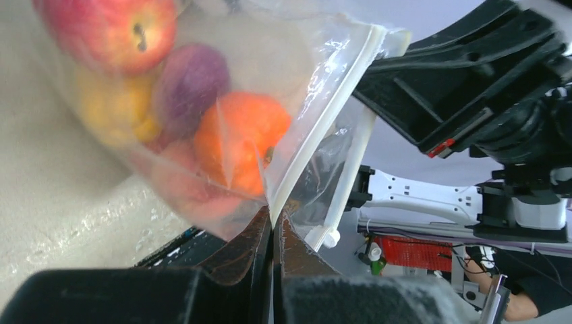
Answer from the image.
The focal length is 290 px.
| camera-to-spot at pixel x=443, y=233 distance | 75.3 centimeters |
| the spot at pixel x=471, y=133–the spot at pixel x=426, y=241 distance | 73.1 centimeters |
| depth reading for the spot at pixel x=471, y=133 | 19.8 centimeters |
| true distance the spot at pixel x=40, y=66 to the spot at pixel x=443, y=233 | 84.2 centimeters |
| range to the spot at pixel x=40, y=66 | 26.0 centimeters |
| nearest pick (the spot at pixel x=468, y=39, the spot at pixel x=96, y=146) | the spot at pixel x=468, y=39 |
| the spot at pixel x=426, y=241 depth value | 83.2 centimeters |
